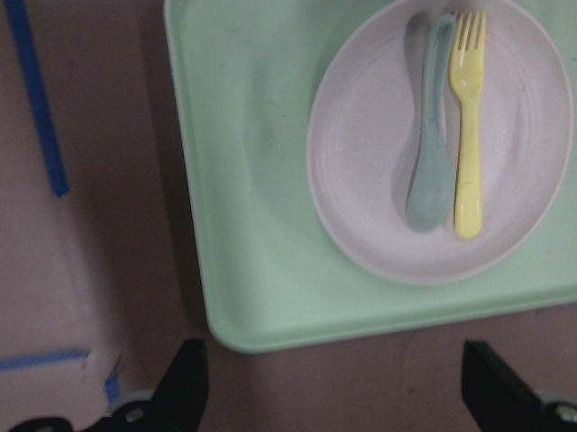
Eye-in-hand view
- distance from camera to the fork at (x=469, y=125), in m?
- 0.297 m
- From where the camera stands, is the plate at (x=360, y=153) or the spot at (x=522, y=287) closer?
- The plate at (x=360, y=153)
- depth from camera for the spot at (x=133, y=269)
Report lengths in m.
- 0.278 m
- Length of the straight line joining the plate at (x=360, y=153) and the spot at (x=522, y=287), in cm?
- 19.7 cm
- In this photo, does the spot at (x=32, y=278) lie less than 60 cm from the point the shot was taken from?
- Yes
